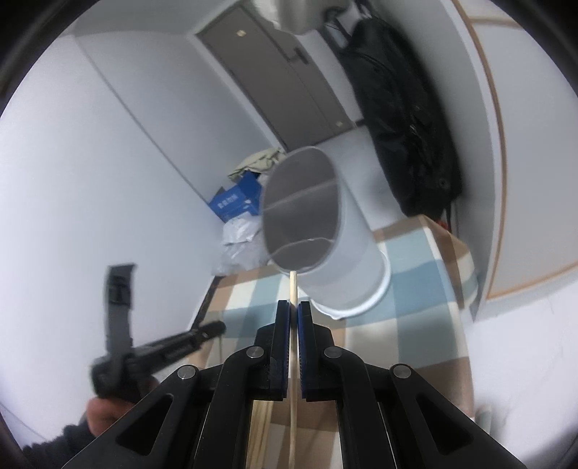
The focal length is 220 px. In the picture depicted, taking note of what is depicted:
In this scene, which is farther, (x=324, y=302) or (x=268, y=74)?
(x=268, y=74)

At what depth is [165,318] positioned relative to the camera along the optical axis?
0.915 metres

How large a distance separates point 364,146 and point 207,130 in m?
1.212

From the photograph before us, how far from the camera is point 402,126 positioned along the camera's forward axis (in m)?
0.290

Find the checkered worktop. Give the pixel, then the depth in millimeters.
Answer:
[415, 281], 228 millimeters

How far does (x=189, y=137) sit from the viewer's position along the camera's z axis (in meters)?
1.281

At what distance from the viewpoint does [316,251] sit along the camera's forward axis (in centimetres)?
20.3

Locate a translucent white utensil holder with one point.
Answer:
(325, 235)

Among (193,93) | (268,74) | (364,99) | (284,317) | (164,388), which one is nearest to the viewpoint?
(164,388)

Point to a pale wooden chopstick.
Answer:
(293, 289)

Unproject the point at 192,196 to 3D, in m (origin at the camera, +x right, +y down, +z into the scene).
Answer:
(-0.615, -0.326, 1.220)

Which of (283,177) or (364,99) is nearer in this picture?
(283,177)

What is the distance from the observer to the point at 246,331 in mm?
330

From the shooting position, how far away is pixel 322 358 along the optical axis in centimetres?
7.6

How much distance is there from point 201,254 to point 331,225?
1.129 m

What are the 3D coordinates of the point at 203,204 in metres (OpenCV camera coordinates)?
(-0.562, -0.283, 1.283)

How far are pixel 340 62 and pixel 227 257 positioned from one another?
1077 millimetres

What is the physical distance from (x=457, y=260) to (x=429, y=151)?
0.195 meters

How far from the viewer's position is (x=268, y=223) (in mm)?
247

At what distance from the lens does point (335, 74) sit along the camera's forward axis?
160.3 cm
